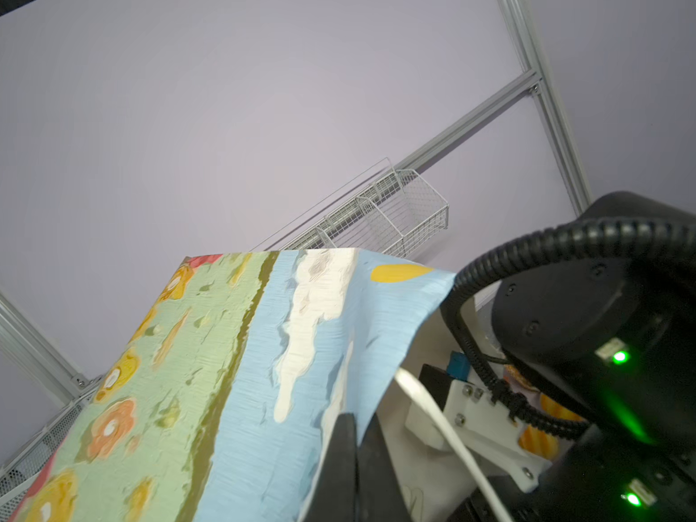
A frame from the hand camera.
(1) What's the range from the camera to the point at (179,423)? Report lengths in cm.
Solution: 16.1 cm
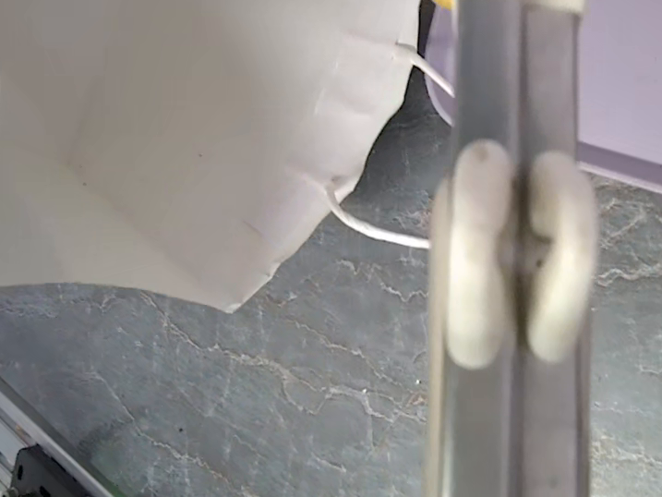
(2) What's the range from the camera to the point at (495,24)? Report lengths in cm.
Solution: 6.7 cm
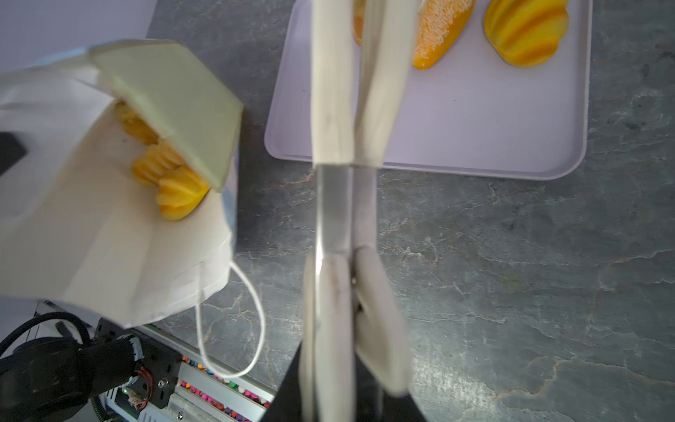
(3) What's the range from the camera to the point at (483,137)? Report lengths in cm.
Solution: 27.0 cm
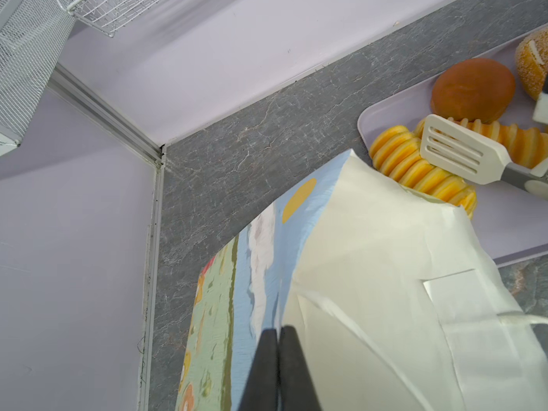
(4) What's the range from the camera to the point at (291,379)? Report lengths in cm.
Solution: 7.1 cm
